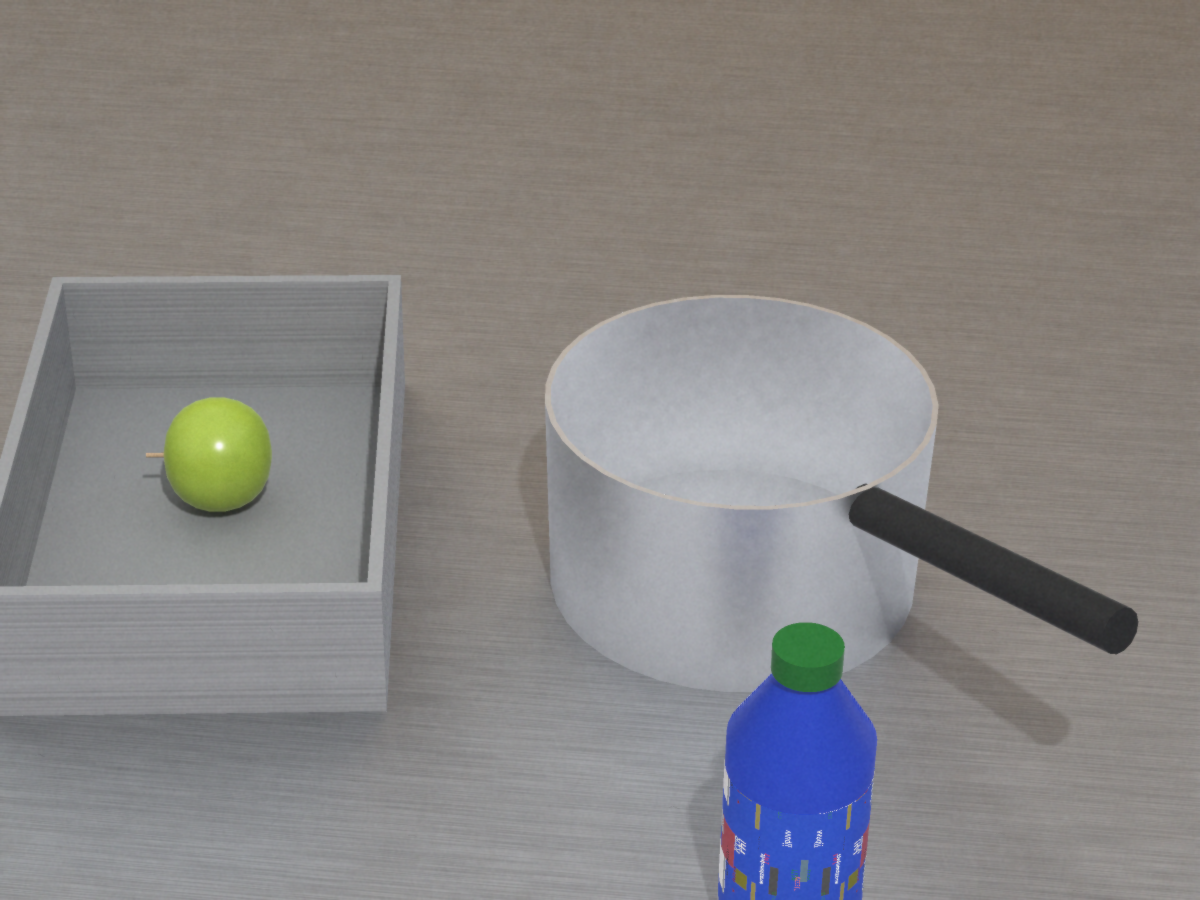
- Work out which of the bottle seen at (798, 778) and the pot seen at (758, 441) is closer to the camera.
- the bottle
- Depth estimate for the spot at (46, 553), please. (in feet)
- roughly 4.5ft
- Which one is closer to the lens, the spot at (331, 746) or the spot at (936, 452), in this image?
- the spot at (331, 746)
- i need the depth for the spot at (770, 764)
(in feet)
- roughly 3.5ft
- How far away does the spot at (76, 541) sit from the point where this was shot, in feet?
- roughly 4.5ft
- How far from the camera would you say the spot at (654, 401) is, in feet?
- roughly 4.6ft
- Find out if the spot at (696, 317) is farther than 7ft from the camera
Write 1 for yes and 0 for no.
- 0
